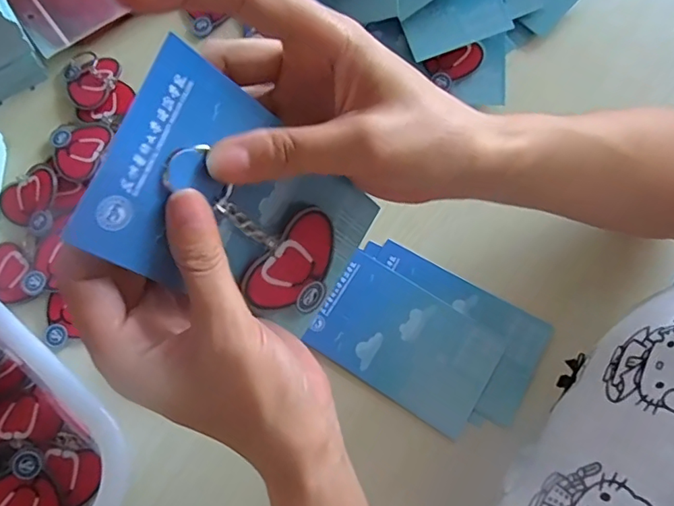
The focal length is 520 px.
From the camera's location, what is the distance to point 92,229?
170 millimetres

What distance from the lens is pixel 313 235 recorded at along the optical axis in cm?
23.3

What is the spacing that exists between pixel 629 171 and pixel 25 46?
0.44m

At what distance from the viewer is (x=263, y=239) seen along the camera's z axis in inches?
8.48

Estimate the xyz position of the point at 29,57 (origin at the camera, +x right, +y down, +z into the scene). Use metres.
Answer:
(-0.255, -0.162, 0.419)

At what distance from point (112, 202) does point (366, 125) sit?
94 mm

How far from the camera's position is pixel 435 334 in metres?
0.38

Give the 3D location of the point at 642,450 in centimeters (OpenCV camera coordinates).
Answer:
(13.3, 8.6, 23.4)

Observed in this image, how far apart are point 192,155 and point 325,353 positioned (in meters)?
0.22

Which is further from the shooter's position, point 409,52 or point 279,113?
point 409,52

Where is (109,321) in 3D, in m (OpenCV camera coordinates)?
(-0.083, 0.025, 0.185)

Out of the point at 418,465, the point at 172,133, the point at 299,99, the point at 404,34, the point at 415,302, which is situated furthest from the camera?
the point at 404,34

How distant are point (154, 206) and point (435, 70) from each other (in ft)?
1.05

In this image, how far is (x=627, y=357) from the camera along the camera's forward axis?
0.886 ft

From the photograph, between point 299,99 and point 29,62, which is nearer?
point 299,99

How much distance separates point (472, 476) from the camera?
0.35 metres

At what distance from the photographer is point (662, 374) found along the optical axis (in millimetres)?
248

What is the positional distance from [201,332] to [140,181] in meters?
0.06

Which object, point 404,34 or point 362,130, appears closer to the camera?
point 362,130

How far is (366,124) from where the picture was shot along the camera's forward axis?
193mm

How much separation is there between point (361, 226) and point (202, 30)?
0.30 meters

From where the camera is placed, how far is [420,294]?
391 mm

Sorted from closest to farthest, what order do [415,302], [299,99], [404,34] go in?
1. [299,99]
2. [415,302]
3. [404,34]
